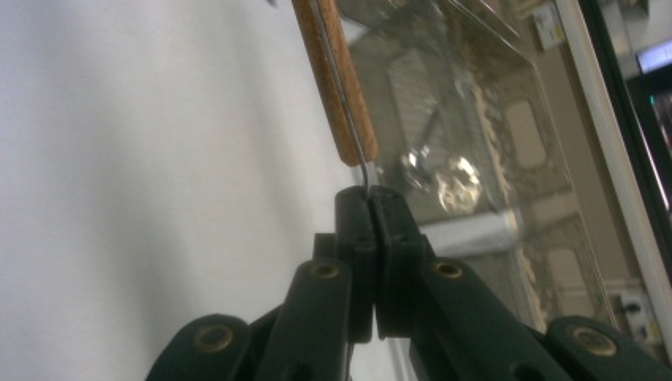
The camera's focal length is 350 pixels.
Query: Let me know the depth of the spot at (414, 207). (Unit: centimetres) Format: JSON
Result: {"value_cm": 23.3}
Query: Could you estimate how much farther the spot at (403, 170) is from the camera than the spot at (183, 267)? (Unit: centimetres) Format: JSON
Result: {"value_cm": 9.3}
Query: Determine the distance from the spot at (183, 267) to the spot at (414, 207). (Unit: centimetres) Format: JSON
Result: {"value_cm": 14.9}
Query: What is the distance between the camera and the spot at (26, 165)? (Unit: centimetres) Format: JSON
Result: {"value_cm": 11.5}
